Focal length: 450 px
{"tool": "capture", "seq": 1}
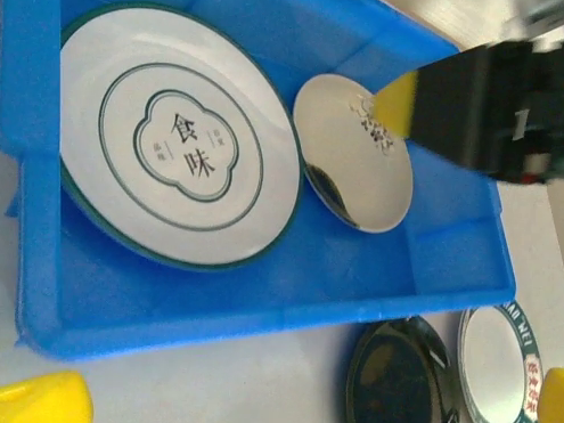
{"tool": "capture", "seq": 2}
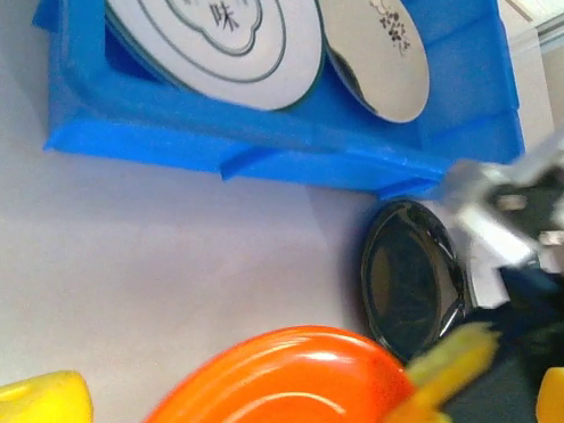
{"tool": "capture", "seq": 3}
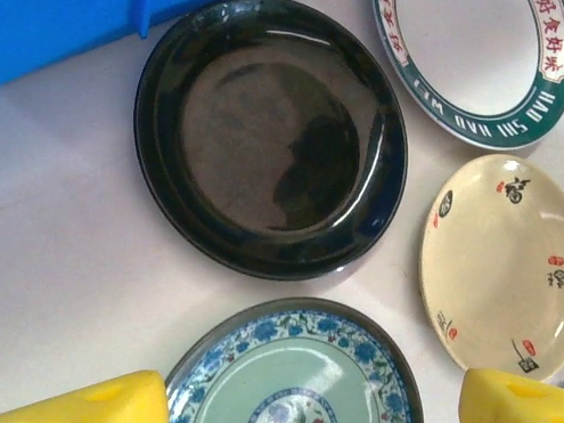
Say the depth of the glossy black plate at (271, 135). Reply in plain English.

I'd estimate 24.4 cm.

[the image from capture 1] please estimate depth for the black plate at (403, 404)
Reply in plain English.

Around 37.2 cm.

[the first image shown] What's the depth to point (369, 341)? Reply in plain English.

Around 35.9 cm.

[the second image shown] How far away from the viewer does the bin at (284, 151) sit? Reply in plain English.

Estimated at 22.3 cm.

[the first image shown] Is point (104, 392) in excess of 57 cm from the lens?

no

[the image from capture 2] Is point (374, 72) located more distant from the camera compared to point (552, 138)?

yes

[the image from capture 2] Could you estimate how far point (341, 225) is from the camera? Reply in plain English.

About 35.3 cm.

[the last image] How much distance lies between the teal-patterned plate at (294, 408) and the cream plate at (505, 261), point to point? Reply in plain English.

Best guess: 17.5 cm.

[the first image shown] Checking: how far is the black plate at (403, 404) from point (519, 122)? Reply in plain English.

approx 26.7 cm

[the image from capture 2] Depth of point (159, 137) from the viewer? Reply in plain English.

Somewhere near 21.3 cm.

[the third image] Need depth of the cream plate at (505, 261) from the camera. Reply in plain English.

Around 29.7 cm.

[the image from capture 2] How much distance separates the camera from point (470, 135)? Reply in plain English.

I'd estimate 40.6 cm.

